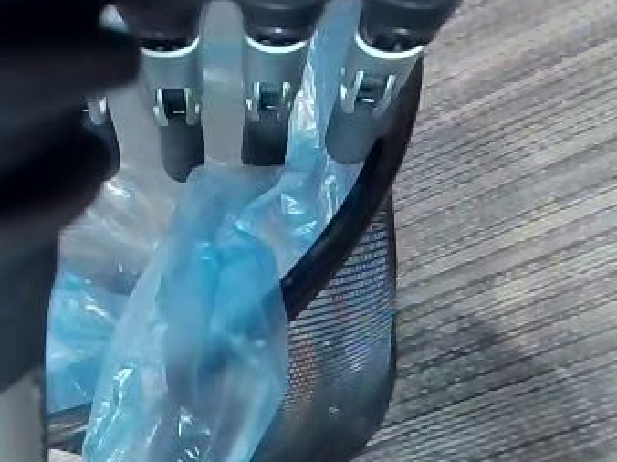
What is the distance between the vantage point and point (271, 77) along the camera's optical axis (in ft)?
0.56

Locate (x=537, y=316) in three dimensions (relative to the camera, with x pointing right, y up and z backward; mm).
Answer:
(138, -54, -369)

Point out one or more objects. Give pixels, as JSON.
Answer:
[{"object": "small bin", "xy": [347, 364]}]

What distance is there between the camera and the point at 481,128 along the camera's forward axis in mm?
460

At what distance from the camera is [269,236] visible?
0.17 metres

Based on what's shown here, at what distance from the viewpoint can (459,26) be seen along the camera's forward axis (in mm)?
524

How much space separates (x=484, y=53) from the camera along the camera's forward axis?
19.71 inches

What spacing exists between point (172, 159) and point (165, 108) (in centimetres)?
3.1

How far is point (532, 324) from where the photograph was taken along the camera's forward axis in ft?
1.20

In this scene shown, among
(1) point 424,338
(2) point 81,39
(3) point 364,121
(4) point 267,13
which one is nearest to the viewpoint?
(2) point 81,39

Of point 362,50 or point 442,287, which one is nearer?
point 362,50

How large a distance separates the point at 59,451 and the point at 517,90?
1.467 feet

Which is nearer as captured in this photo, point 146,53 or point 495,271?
point 146,53

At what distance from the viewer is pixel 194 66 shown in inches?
6.72

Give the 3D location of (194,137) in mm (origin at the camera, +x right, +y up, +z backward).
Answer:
(-41, 34, -200)

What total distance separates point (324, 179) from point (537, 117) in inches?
12.76

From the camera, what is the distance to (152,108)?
0.18 m

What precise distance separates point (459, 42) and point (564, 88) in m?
0.10
